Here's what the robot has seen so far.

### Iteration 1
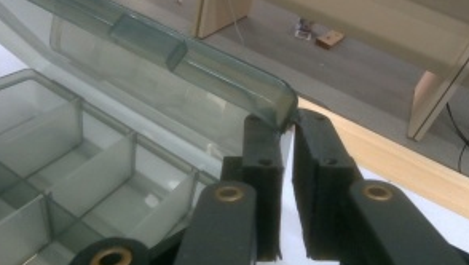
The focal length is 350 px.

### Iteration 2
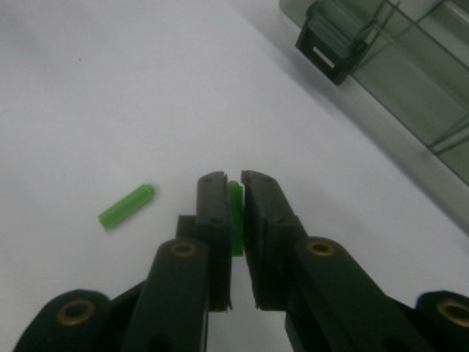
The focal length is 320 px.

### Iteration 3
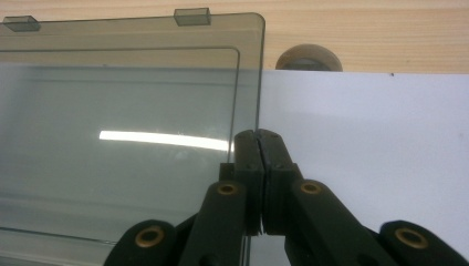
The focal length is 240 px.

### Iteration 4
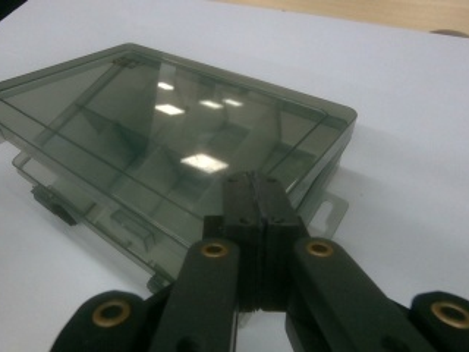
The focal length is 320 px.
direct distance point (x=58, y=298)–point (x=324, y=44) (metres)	0.297
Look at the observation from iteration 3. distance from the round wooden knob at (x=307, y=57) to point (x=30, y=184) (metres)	0.221
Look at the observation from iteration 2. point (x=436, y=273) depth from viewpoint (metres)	0.129
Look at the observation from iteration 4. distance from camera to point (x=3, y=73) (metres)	0.369
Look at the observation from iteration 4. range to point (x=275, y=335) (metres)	0.173
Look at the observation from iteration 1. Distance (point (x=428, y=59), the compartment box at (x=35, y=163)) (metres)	1.531
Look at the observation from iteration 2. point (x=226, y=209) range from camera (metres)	0.080
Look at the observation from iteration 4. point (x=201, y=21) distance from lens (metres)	0.351
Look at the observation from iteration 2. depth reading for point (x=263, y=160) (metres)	0.139
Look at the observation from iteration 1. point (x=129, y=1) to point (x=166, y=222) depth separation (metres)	1.828
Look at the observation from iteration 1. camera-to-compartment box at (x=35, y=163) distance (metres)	0.231
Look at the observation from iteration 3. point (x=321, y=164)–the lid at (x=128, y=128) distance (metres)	0.129
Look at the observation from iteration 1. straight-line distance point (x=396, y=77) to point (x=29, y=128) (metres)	2.205
